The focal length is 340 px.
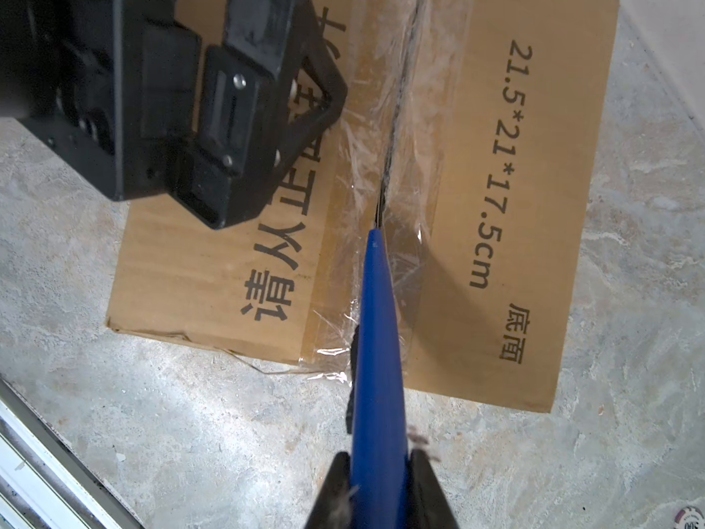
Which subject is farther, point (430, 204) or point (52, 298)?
point (52, 298)

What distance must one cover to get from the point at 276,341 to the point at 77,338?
268mm

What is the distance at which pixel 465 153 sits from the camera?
162 mm

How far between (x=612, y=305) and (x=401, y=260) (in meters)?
0.35

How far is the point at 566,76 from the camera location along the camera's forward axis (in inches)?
6.68

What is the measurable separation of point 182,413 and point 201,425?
0.02 m

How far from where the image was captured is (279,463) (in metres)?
0.32

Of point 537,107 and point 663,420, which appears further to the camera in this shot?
point 663,420

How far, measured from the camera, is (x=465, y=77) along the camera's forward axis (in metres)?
0.16

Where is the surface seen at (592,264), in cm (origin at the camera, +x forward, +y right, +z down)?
(36.6, 27.3, 0.1)

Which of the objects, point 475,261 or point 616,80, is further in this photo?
point 616,80

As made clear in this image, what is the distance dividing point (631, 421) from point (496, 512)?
0.607ft

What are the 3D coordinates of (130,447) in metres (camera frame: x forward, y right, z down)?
(0.313, -0.200, 0.155)

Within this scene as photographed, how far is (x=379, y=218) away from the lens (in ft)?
0.52

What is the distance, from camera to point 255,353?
0.494 feet

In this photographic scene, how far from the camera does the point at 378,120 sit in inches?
6.39

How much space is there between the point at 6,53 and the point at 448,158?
0.480 ft

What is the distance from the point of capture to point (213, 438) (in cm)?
31.9

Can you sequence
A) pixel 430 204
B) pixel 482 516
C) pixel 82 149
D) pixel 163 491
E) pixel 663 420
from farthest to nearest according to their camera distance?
pixel 663 420 > pixel 482 516 > pixel 163 491 > pixel 430 204 > pixel 82 149

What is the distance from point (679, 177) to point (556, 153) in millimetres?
363

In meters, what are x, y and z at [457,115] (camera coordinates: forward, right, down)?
(0.163, 0.051, -0.067)

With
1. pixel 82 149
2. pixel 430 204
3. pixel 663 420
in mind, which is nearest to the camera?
pixel 82 149

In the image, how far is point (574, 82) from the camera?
0.558 ft
